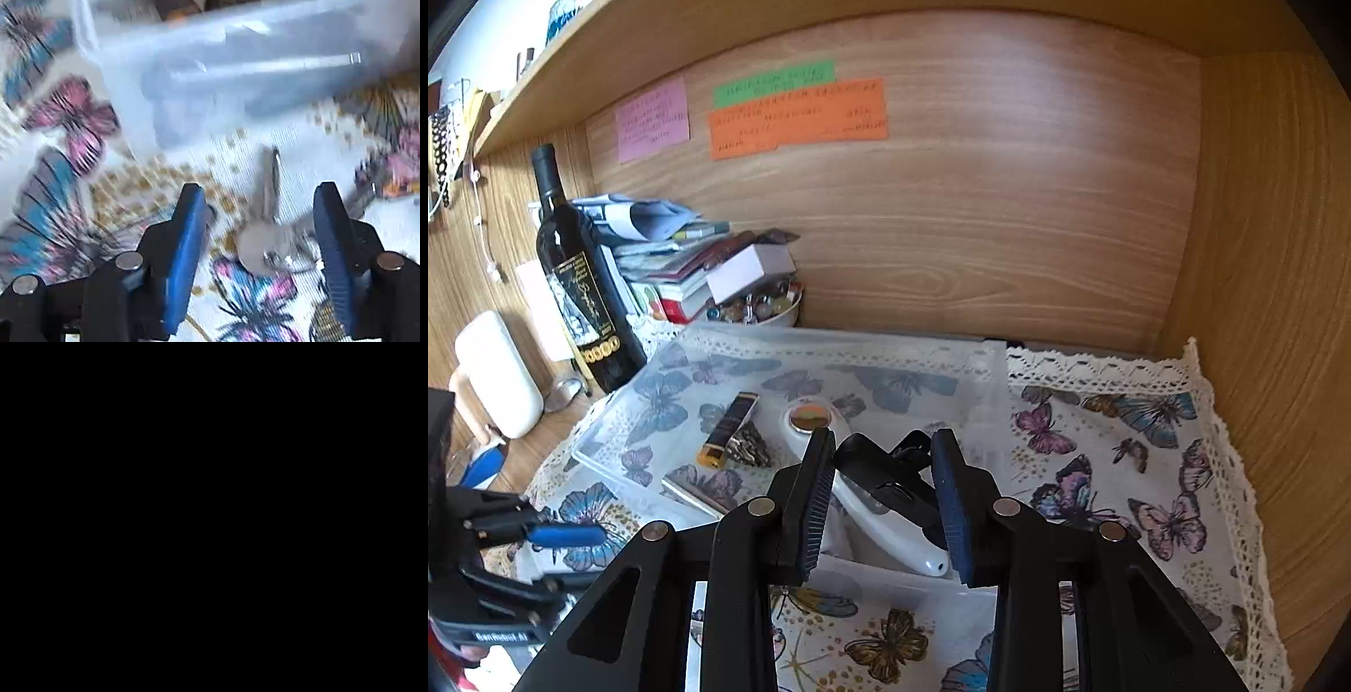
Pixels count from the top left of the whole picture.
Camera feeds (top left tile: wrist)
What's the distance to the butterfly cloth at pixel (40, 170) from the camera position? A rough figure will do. The depth of the butterfly cloth at pixel (40, 170) is 15 centimeters.
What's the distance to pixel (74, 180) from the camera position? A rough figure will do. The depth of pixel (74, 180) is 15 centimeters.
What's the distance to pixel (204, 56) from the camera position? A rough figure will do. The depth of pixel (204, 56) is 11 centimeters.
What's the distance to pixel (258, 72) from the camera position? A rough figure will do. The depth of pixel (258, 72) is 13 centimeters.
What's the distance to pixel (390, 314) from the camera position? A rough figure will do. The depth of pixel (390, 314) is 6 centimeters.
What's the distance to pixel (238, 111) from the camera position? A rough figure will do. The depth of pixel (238, 111) is 15 centimeters.
